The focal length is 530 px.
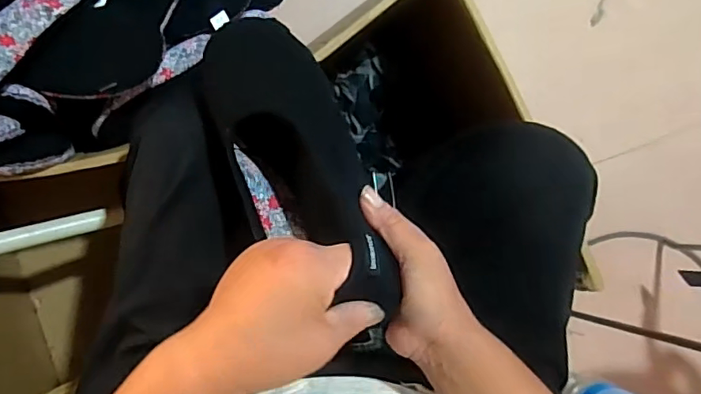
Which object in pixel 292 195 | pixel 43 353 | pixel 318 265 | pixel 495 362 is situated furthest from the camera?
pixel 43 353

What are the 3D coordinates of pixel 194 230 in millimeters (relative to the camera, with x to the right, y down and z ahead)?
(-131, 28, 433)

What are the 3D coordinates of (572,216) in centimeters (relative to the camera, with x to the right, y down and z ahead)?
(20.4, 1.8, 50.7)

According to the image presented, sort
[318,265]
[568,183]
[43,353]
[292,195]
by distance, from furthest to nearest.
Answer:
1. [43,353]
2. [568,183]
3. [292,195]
4. [318,265]

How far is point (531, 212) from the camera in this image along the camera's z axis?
0.506 m

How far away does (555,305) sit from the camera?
0.509m

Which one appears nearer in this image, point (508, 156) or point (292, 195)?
point (292, 195)

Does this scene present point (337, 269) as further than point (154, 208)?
No

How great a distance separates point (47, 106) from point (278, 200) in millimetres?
305

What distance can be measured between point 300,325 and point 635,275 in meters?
0.829

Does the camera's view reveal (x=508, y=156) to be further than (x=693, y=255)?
No

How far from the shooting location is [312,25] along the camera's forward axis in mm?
869

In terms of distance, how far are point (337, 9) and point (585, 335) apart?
0.693m

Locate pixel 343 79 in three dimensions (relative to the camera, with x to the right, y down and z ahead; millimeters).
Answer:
(-12, -179, 796)

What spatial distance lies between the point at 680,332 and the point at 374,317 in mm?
811

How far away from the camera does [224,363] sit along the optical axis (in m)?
0.288

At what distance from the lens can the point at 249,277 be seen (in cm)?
30.9

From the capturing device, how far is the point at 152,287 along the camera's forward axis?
42.6cm

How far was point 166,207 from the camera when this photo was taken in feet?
1.394

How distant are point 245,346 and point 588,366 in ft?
2.658

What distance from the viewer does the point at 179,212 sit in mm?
428

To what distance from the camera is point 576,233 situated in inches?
20.24
